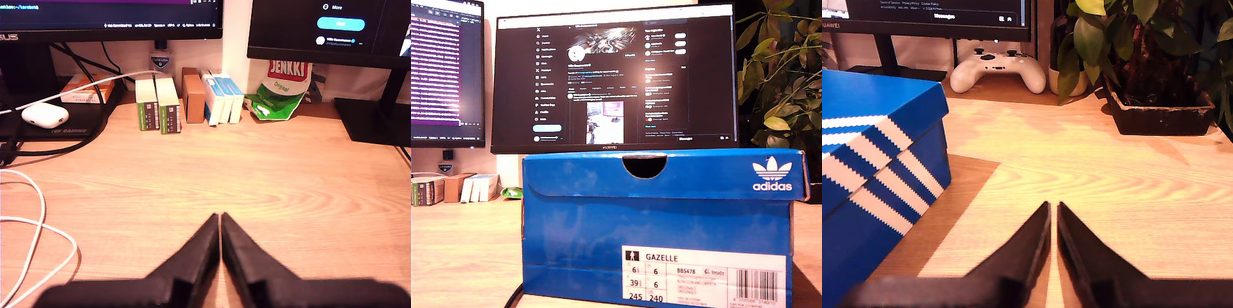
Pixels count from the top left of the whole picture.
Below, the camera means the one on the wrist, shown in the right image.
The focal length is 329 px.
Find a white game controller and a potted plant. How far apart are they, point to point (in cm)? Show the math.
White game controller: pixel (999, 71), depth ≈ 56.9 cm
Potted plant: pixel (1153, 53), depth ≈ 43.8 cm
Difference in the image plane ≈ 22.4 cm
Depth difference = 56.9 − 43.8 = 13.1 cm
Total distance = √(difference in the image plane² + depth difference²) = √(22.4² + 13.1²) = 25.9 cm
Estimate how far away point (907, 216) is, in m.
0.288
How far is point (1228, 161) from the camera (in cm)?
39.9
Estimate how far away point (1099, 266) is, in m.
0.082
